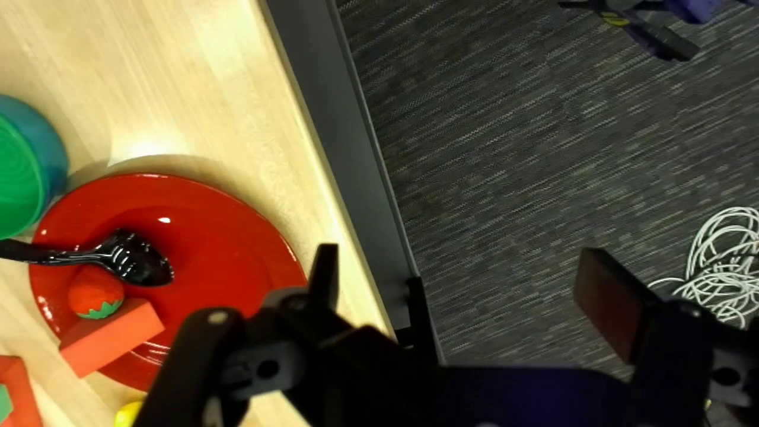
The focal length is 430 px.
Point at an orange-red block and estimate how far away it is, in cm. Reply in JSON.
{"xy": [112, 334], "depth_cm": 39.7}
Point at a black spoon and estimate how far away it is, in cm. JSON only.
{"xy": [137, 261], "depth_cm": 39.1}
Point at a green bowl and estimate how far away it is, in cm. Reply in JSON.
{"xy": [21, 172], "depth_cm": 36.7}
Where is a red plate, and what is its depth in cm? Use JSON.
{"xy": [213, 237], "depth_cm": 40.0}
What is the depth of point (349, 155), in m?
1.31
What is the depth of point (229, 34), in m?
0.33
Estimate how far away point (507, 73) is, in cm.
123.2
